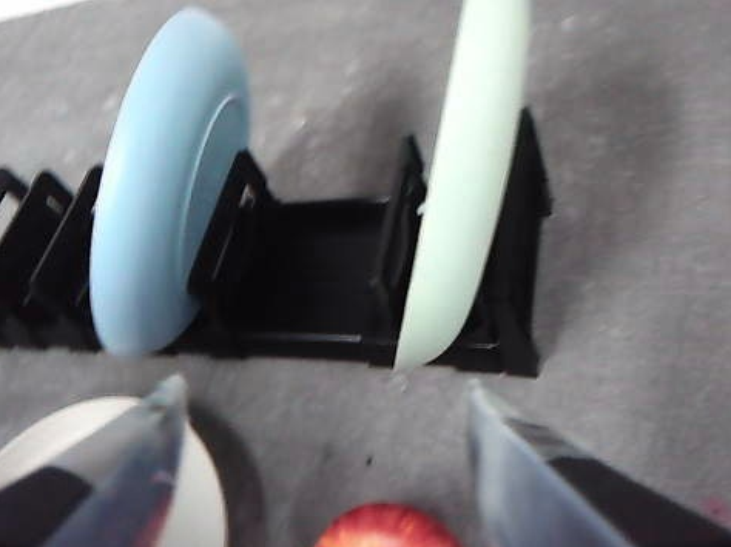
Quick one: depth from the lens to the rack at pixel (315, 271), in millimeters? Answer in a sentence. In this image, the depth of the rack at pixel (315, 271) is roughly 456 millimeters.
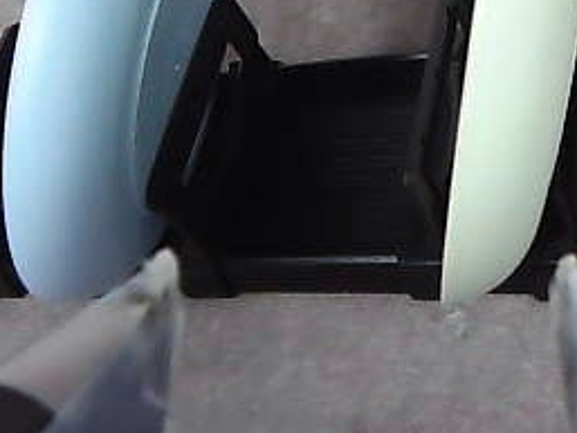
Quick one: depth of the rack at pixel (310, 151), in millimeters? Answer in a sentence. In this image, the depth of the rack at pixel (310, 151) is roughly 474 millimeters.
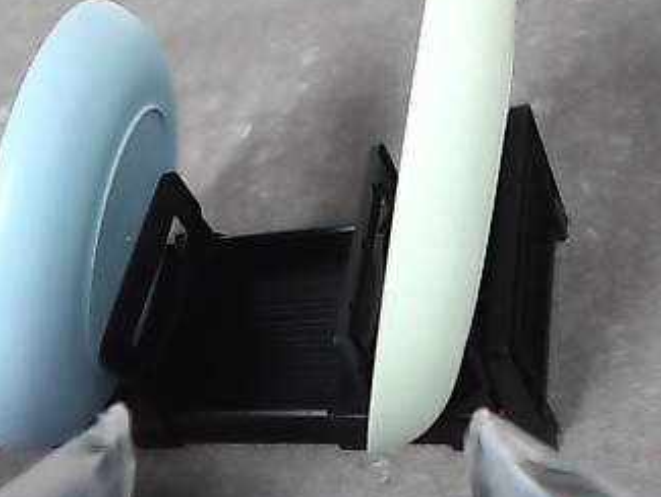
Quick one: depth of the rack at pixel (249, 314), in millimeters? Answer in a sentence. In this image, the depth of the rack at pixel (249, 314) is roughly 472 millimeters.
